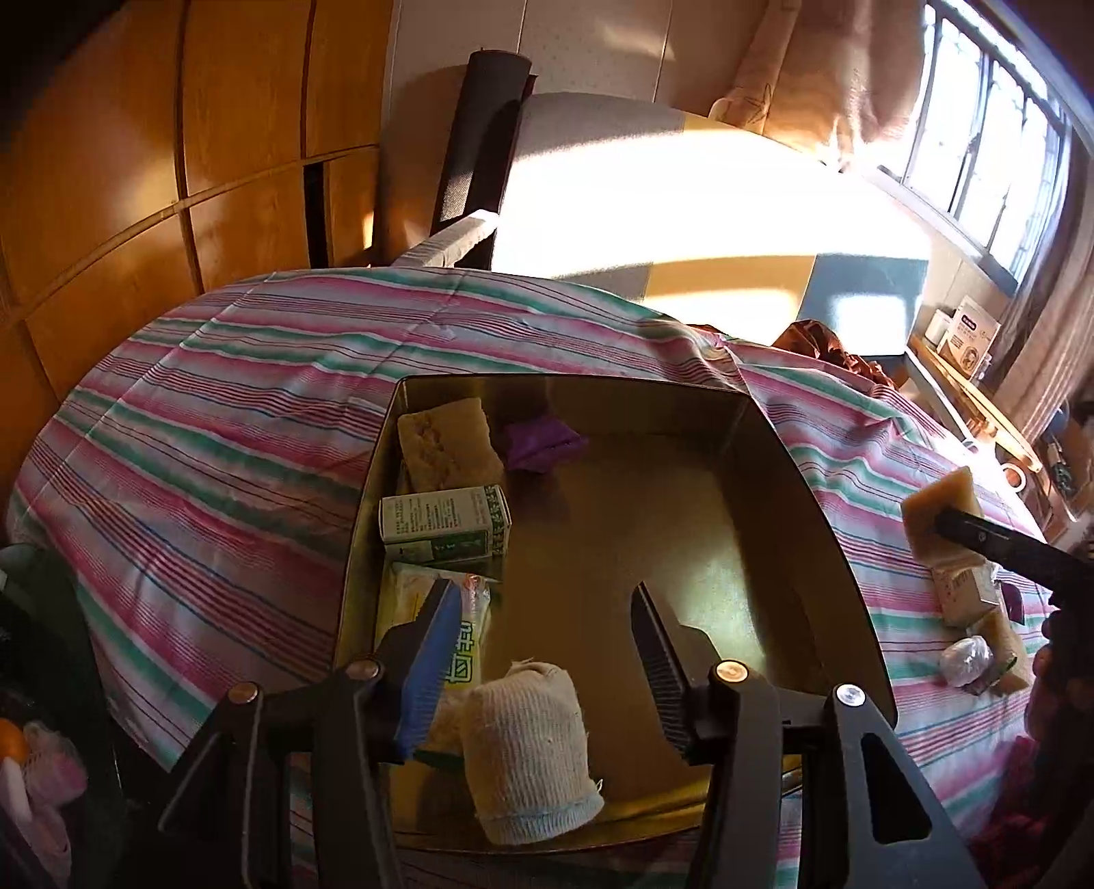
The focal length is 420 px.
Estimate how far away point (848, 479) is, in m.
0.335
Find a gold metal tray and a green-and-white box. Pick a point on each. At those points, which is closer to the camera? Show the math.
Gold metal tray: at (685, 495), depth ≈ 30.3 cm
Green-and-white box: at (465, 523), depth ≈ 22.5 cm
Comparison: 22.5 < 30.3
Closer to the camera: green-and-white box
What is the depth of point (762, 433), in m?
0.295
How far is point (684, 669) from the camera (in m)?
0.077
